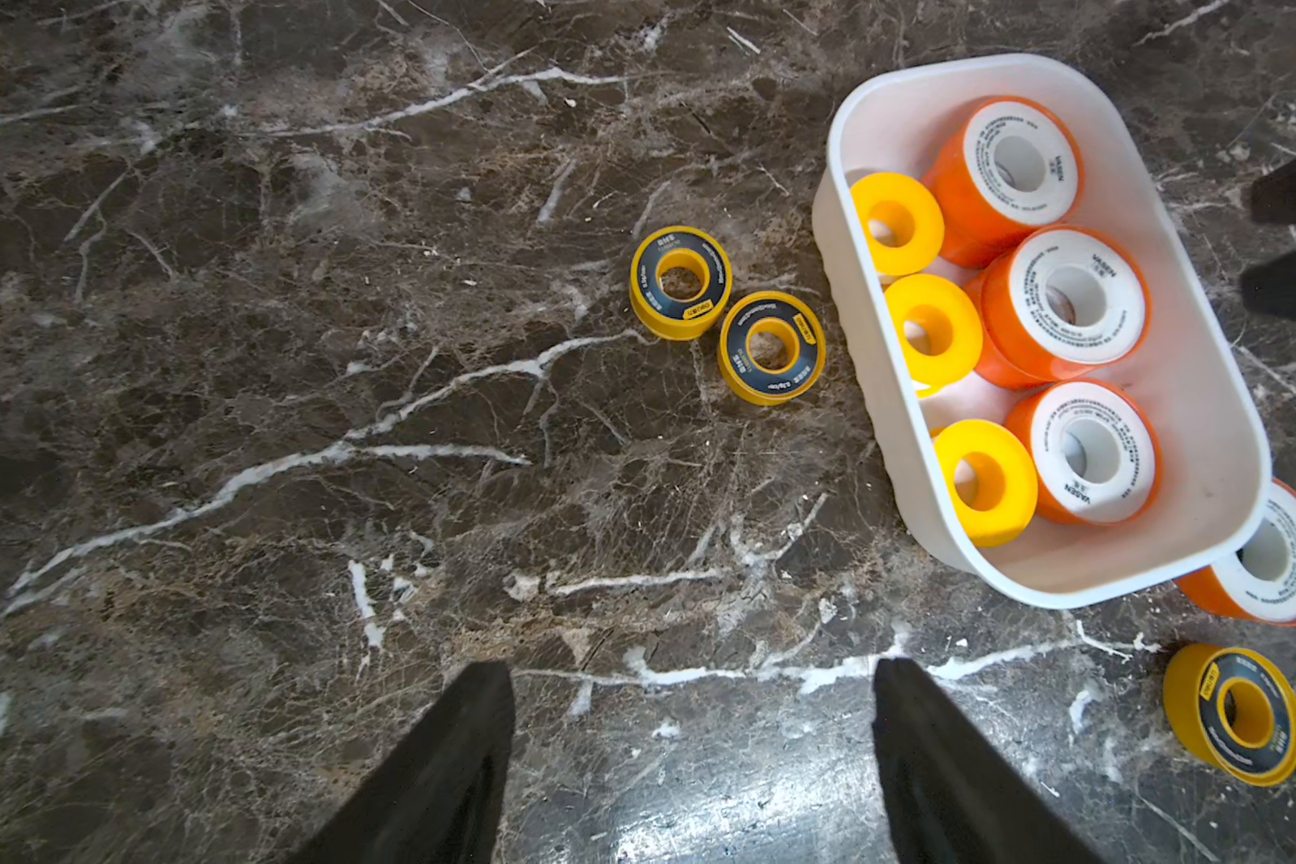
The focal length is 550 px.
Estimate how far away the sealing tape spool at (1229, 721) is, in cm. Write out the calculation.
Actual size ≈ 5.8 cm
Edges: (1208, 762), (1263, 657)
Size in the image = √((1263 − 1208)² + (762 − 657)²) = 119 px
Distance = focal length × actual size / size in the image = 550 × 5.8 / 119 = 26.8 cm
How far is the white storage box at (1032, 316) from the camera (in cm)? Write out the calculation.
Actual size ≈ 24.6 cm
Edges: (951, 62), (1121, 594)
Size in the image = √((1121 − 951)² + (594 − 62)²) = 559 px
Distance = focal length × actual size / size in the image = 550 × 24.6 / 559 = 24.2 cm
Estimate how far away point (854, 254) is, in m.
0.255
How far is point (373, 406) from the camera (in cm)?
27.6
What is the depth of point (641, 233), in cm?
31.3
